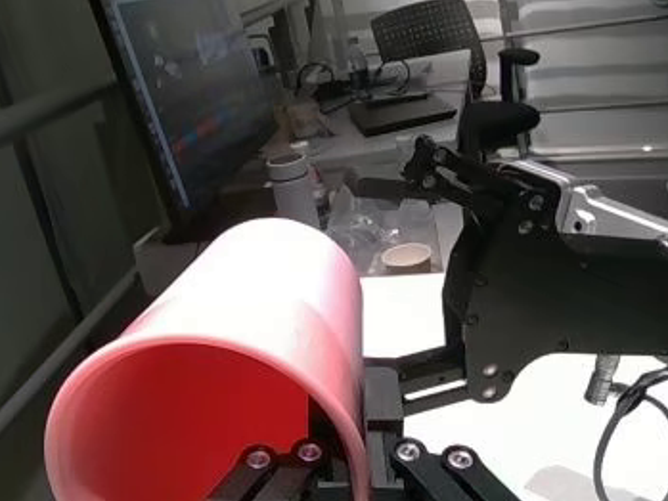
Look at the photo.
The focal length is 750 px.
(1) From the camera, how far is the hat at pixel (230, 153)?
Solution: I can't spot any hat.
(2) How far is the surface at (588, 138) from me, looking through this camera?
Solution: Around 3.3 m.
